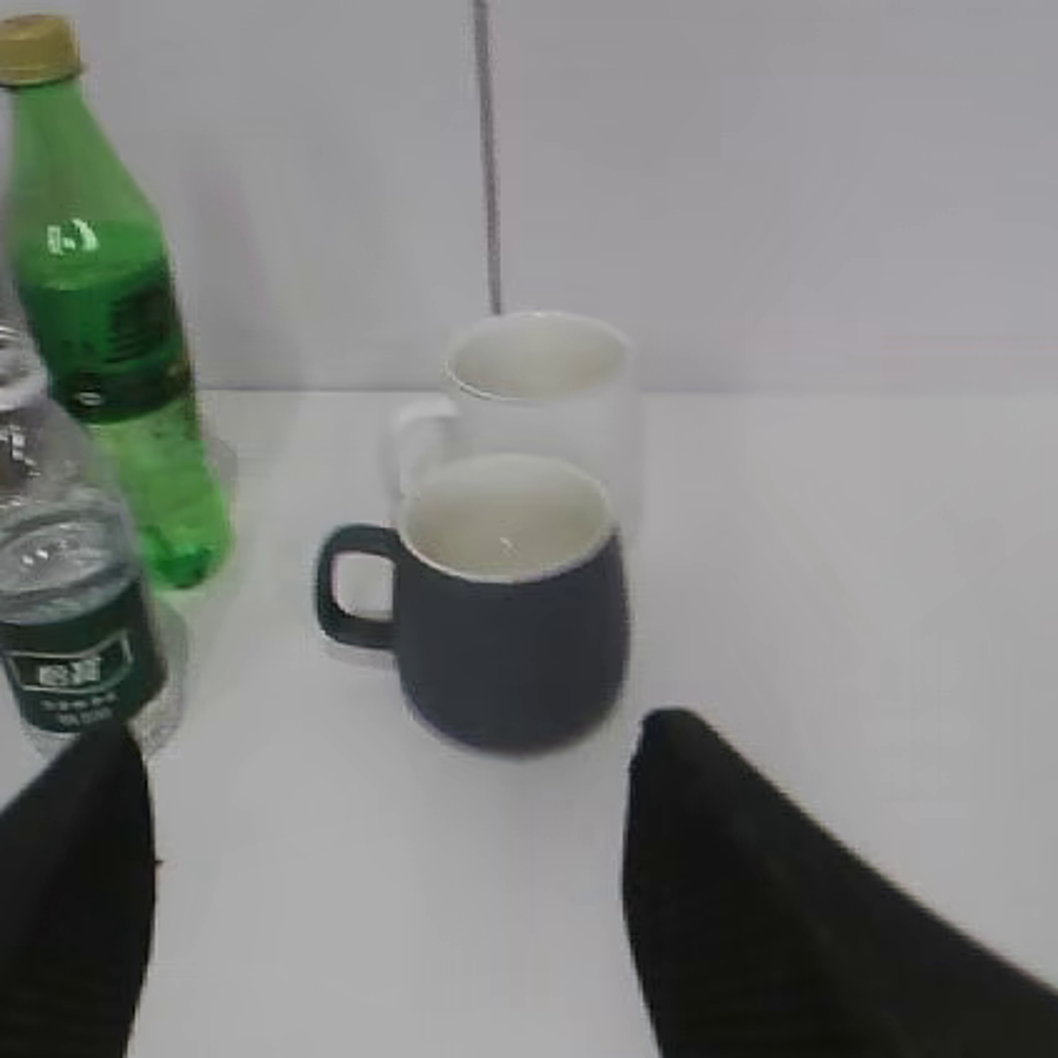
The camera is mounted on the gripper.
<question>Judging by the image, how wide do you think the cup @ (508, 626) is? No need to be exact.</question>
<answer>Around 118 millimetres.</answer>
